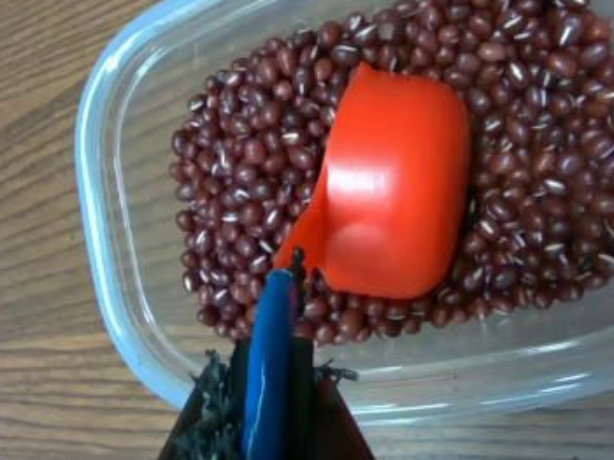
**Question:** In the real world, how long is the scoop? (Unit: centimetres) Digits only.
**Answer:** 6.0

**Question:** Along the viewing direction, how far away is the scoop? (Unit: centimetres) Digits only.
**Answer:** 14.2

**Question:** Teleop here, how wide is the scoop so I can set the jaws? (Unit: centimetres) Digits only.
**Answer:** 3.9

